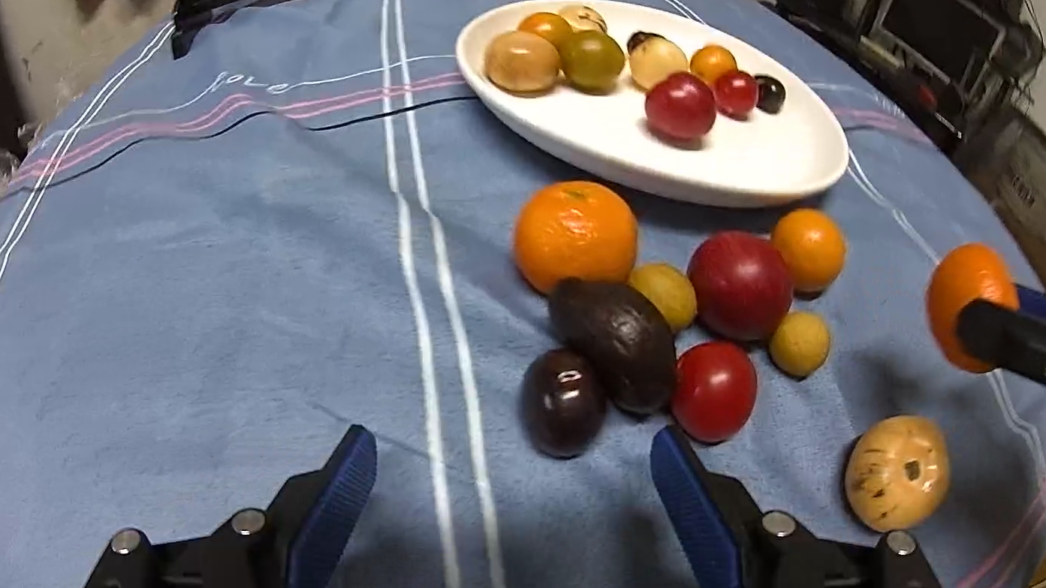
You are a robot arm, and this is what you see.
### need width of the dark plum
About 2.5 cm

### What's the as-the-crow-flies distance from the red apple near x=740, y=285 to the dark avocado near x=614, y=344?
About 5.7 cm

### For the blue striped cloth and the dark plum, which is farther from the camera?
The blue striped cloth

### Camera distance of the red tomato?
About 12.9 cm

